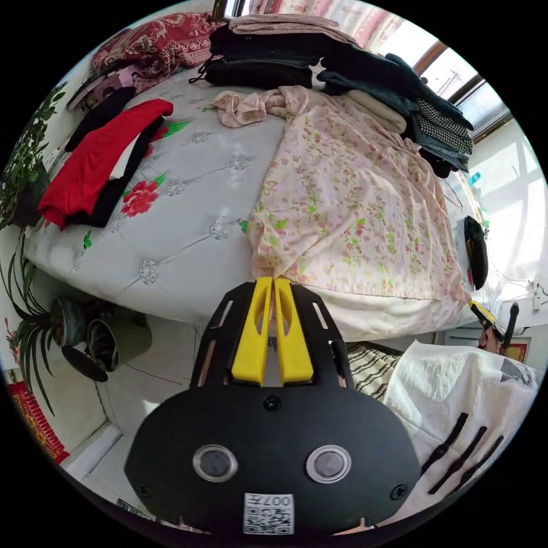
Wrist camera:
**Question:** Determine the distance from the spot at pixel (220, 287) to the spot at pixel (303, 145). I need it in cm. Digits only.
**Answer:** 30.4

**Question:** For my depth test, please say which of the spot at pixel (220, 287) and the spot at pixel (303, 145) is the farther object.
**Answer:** spot at pixel (303, 145)

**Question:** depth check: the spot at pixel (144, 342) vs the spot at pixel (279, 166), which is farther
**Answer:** spot at pixel (144, 342)

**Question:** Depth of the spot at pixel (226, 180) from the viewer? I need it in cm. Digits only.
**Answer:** 21.8

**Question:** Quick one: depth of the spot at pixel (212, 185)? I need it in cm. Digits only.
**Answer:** 21.3

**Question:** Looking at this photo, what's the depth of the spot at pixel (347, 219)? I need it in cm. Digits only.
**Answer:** 23.8

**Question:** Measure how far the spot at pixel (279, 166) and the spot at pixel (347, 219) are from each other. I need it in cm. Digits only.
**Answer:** 14.0

